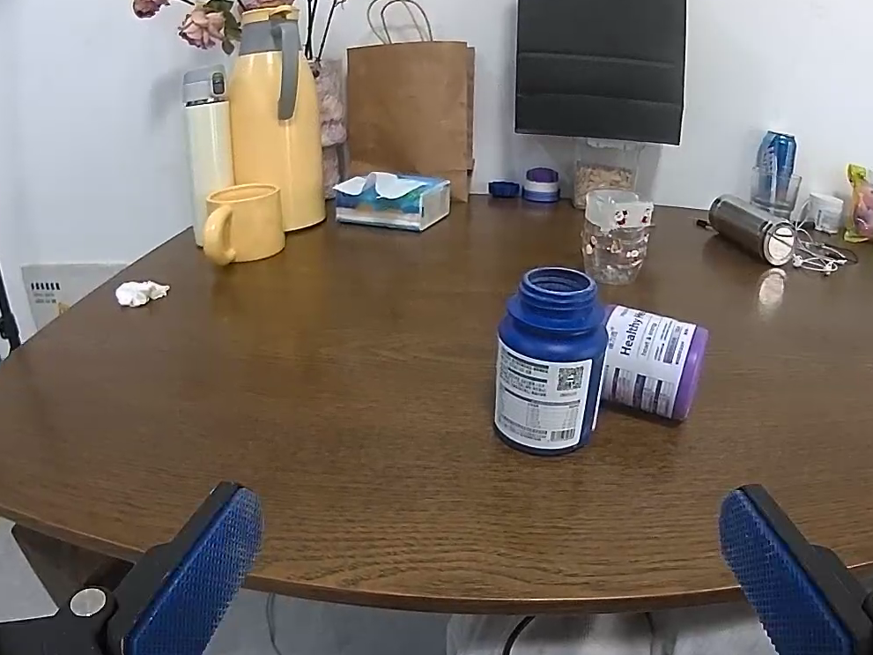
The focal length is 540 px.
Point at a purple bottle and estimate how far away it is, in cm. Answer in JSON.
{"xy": [653, 361], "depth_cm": 31.7}
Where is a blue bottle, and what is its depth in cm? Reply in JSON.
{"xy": [548, 373], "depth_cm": 28.2}
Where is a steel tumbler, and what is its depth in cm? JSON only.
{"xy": [753, 228], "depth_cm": 65.6}
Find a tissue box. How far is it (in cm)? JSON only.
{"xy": [392, 200], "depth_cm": 66.2}
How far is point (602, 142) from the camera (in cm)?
77.1
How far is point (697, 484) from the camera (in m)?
0.288
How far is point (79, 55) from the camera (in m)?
0.802
